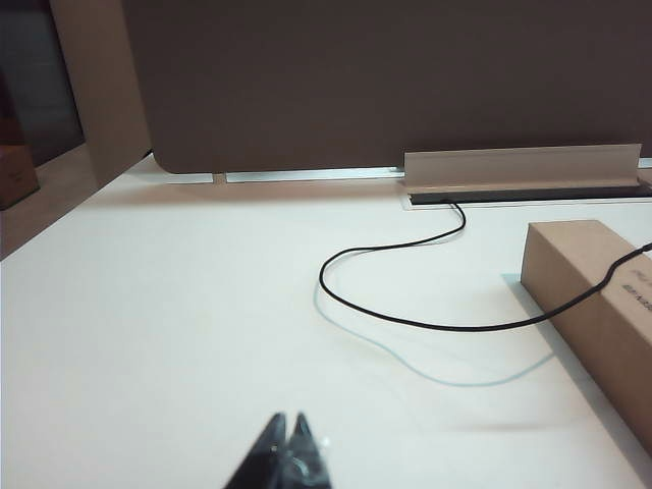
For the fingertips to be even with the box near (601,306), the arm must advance 8.0 in.
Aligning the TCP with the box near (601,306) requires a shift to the right.
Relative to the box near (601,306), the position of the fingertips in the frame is lower.
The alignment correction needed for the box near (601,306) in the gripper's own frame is 7.7 in right and 4.6 in down.
